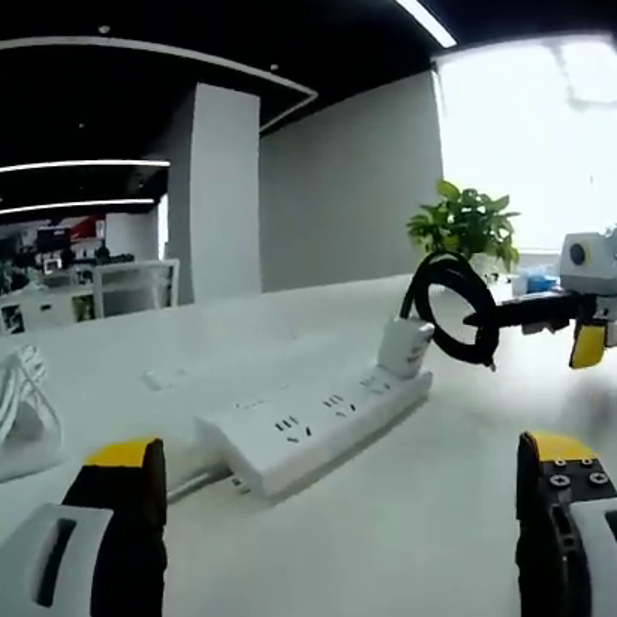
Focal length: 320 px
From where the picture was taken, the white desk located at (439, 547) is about 11.7 cm away.
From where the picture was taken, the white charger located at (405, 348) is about 26.9 cm away.
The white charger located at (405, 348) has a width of 3.9 cm.
